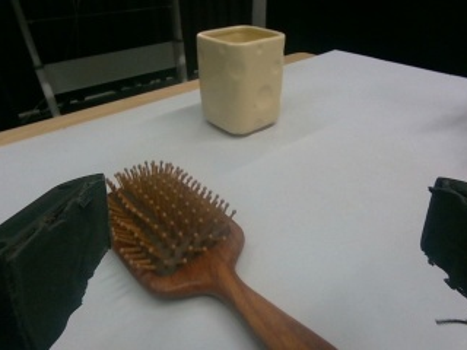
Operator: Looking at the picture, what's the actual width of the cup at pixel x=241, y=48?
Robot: I'd estimate 96 millimeters.
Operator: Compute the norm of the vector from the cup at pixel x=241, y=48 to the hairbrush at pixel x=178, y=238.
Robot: Around 210 millimeters.
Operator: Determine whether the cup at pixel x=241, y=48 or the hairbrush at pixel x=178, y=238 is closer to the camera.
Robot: The hairbrush, by the look of it.
